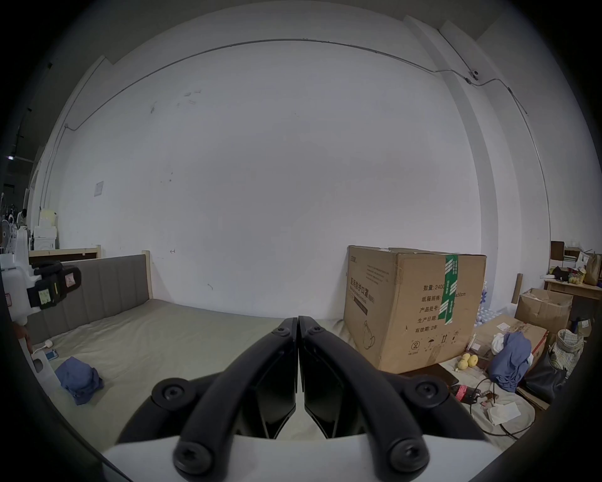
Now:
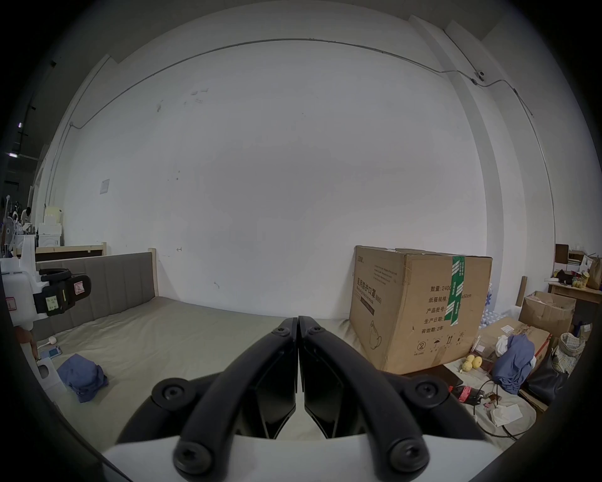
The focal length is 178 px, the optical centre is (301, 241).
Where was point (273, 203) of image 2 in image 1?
[266, 204]
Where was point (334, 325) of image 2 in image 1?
[329, 325]
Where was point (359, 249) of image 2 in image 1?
[352, 249]
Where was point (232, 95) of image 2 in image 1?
[225, 97]
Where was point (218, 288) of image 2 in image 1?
[212, 289]
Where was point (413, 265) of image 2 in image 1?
[404, 264]
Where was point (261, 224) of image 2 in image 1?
[253, 225]
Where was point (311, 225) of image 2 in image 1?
[304, 225]
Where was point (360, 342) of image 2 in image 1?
[354, 342]
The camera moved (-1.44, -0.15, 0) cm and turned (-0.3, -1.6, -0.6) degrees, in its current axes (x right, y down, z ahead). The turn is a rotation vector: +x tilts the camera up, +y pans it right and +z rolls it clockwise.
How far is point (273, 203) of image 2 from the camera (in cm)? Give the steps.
Match in image 1: (266, 204)
Lens distortion: small
Corrected for the turn = (266, 204) rotated by (0.3, 1.6, 0.6) degrees = (271, 203)
Shift in x = 271 - 273 = -2 px, too small to triangulate
Depth by eye ≈ 113.2 cm
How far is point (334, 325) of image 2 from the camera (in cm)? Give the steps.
Match in image 1: (329, 325)
Lens distortion: too large to triangulate
Depth by eye ≈ 101.8 cm
